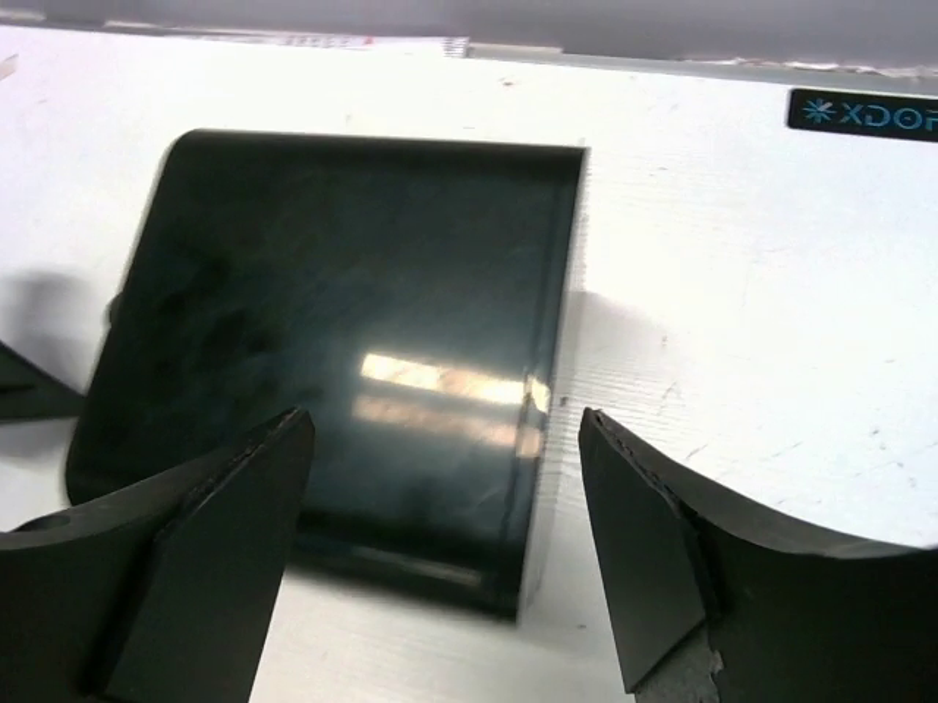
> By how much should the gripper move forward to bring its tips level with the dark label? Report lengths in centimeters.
30.8 centimetres
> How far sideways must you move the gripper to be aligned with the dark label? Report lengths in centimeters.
Right 28.3 centimetres
